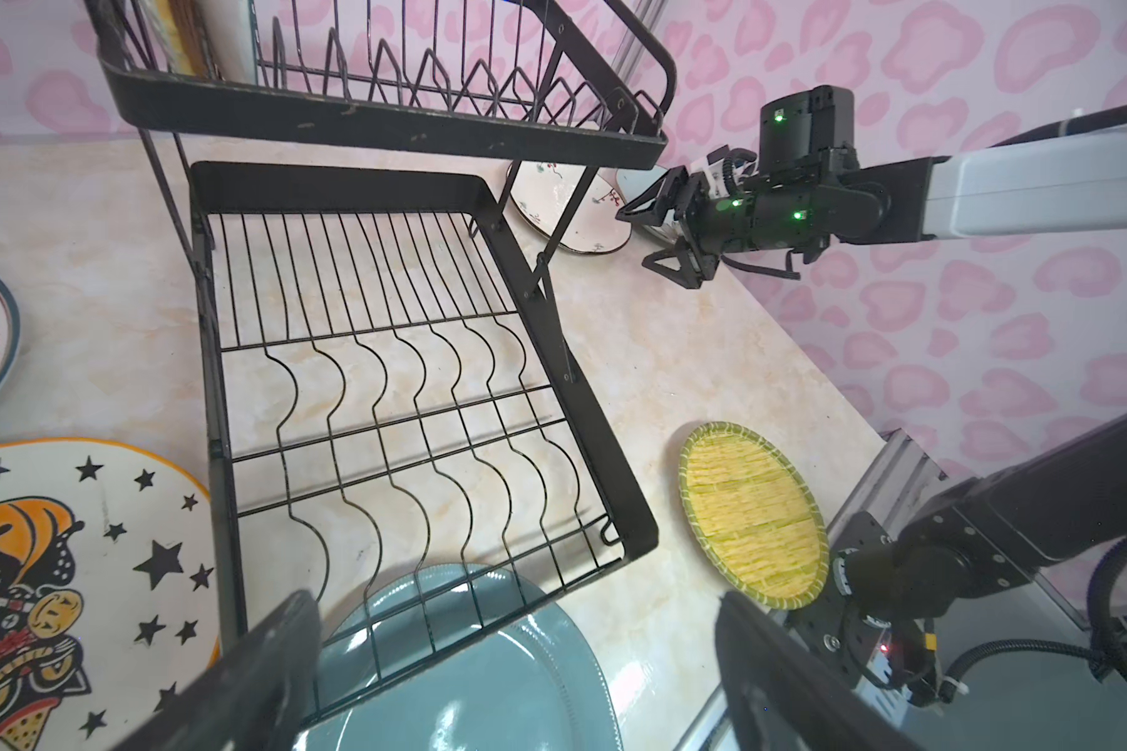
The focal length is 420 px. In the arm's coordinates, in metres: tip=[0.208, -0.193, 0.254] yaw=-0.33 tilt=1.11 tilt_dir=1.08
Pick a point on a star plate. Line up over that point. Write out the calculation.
Star plate: at (58, 586)
Spot straight below the gripper: (395, 668)
Gap right in the picture ≈ -0.196 m
Gap up in the picture ≈ 0.036 m
Picture right, in the arm's axes = (cos(yaw), sin(yaw)) = (cos(-0.33), sin(-0.33)) = (0.946, -0.324)
Picture up, in the arm's axes = (-sin(yaw), cos(yaw)) = (0.324, 0.946)
Move = gap right * picture right + gap up * picture up = -0.196 * (0.946, -0.324) + 0.036 * (0.324, 0.946) = (-0.174, 0.098) m
New position = tip + move = (0.208, -0.193) + (-0.174, 0.098) = (0.034, -0.095) m
Length of the move = sqrt((-0.174)^2 + 0.098^2) = 0.200 m
Lined up before moving (within 0.02 m)? 0.200 >= 0.02, so no
